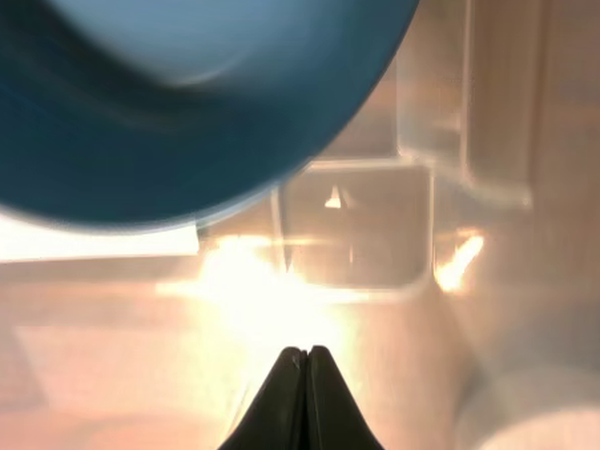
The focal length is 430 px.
how far away is the surface at column 374, row 350 from the camera in this shot
(Unit: centimeters) Number only.
Answer:
23.5
Is the surface at column 277, row 374 less than 4.3 cm out from the lens? (yes/no)
Answer:
no
Find the difference in distance from the camera, the surface at column 511, row 388 versus the surface at column 439, row 16. (Unit: centimeters) Number only.
Answer:
5.4
How far away does the surface at column 60, row 60 sit from the point where this was shot? (Unit: centimeters) Number only.
Answer:
16.5
Tell me if the surface at column 158, row 33 is farther away than the surface at column 490, row 398. (yes/no)
Answer:
no
